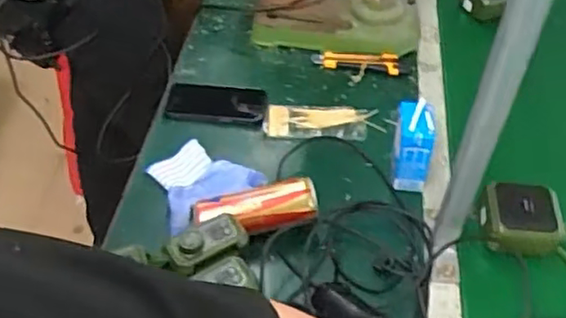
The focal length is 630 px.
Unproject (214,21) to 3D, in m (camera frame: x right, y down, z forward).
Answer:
(-0.119, -0.240, 1.092)

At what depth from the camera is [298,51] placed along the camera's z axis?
1051mm

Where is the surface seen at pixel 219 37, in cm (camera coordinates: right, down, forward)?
(-10.9, -21.0, 107.9)

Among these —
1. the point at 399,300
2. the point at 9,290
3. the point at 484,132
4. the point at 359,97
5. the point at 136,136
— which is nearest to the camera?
the point at 9,290

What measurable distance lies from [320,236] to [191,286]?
1.479 ft

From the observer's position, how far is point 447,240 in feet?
2.49

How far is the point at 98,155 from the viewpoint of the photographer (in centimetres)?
115.6

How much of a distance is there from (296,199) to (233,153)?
0.20 m

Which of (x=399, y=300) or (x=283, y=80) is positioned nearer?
(x=399, y=300)

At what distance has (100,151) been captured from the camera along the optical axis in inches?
45.10

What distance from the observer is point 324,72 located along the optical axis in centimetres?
103.3

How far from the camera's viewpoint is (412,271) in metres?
0.75

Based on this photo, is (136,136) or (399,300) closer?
(399,300)

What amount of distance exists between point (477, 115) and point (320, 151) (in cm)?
32.0

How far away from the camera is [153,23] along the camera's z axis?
105.8cm

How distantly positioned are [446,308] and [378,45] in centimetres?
48.0

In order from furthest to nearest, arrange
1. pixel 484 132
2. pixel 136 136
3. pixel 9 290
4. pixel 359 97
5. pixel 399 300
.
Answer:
pixel 136 136
pixel 359 97
pixel 399 300
pixel 484 132
pixel 9 290

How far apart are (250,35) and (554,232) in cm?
58.8

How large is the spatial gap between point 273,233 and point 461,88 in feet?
1.97

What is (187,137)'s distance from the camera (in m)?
0.94

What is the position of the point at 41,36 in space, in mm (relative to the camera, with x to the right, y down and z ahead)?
(-385, -197, 1024)

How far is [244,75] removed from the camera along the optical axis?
1.03 m

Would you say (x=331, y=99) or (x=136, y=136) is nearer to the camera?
(x=331, y=99)
